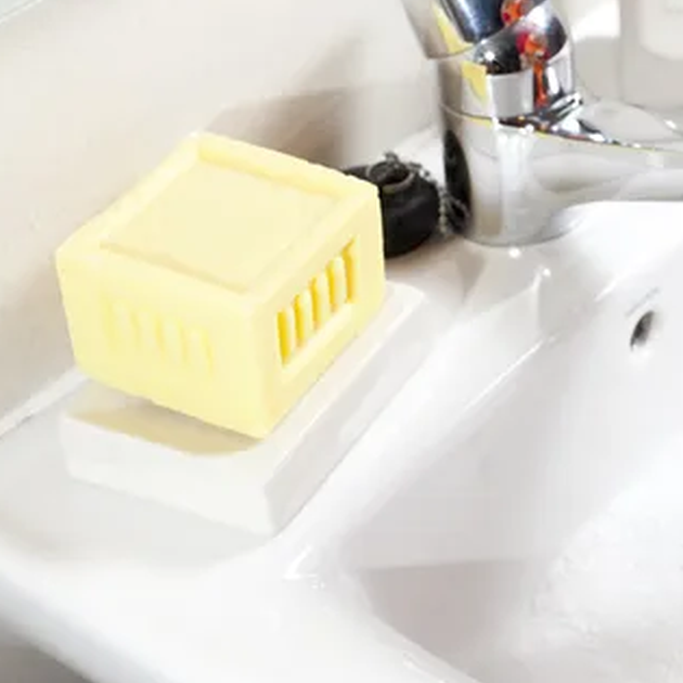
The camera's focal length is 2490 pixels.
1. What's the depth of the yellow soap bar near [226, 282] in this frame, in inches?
27.6 inches.
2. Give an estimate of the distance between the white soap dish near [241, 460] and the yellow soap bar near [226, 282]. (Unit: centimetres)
5.2 centimetres.
